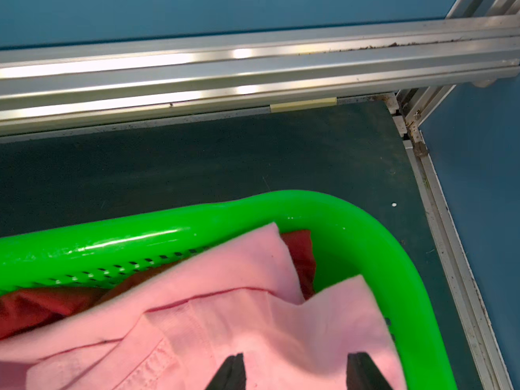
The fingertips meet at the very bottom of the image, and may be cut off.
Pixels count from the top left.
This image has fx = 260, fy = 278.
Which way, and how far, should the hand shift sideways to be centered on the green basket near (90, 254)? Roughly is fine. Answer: left: 0.11 m
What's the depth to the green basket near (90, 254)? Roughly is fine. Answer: 0.14 m
